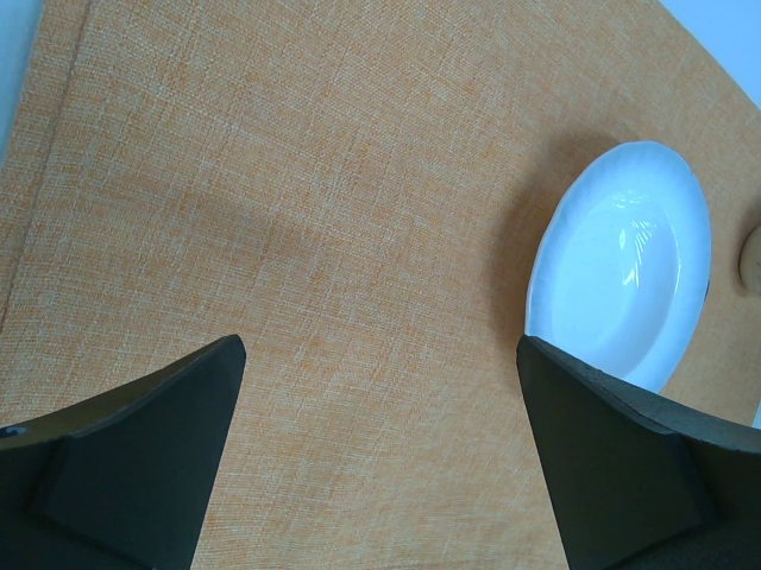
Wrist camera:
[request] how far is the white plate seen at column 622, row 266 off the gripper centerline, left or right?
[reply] right 0.188 m
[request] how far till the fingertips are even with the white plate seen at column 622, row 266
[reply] 0.163 m
